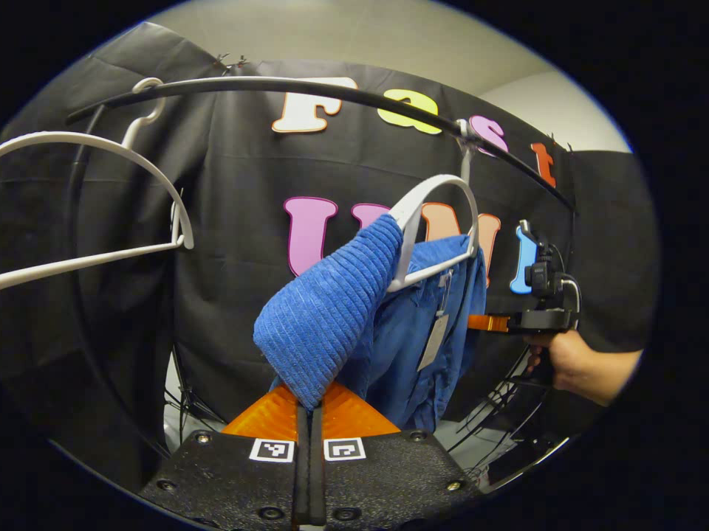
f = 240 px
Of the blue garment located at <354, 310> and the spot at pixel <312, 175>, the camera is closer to the blue garment located at <354, 310>.
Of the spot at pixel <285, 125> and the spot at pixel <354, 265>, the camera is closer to the spot at pixel <354, 265>.
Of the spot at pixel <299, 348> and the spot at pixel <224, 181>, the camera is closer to the spot at pixel <299, 348>.
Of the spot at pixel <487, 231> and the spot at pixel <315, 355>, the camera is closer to the spot at pixel <315, 355>.
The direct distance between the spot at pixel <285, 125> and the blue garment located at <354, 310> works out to 704mm.
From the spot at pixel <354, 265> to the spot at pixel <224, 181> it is 634mm.
